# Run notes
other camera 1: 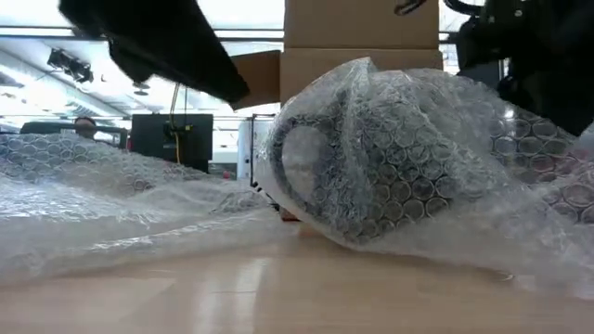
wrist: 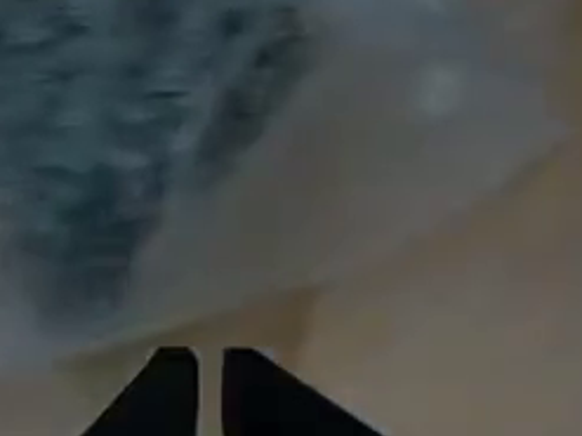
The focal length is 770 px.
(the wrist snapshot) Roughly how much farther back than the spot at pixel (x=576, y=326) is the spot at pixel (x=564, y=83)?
47 mm, approximately.

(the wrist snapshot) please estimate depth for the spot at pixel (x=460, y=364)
214 mm from the camera.

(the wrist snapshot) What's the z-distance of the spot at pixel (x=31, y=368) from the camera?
The camera is 199 mm from the spot at pixel (x=31, y=368).

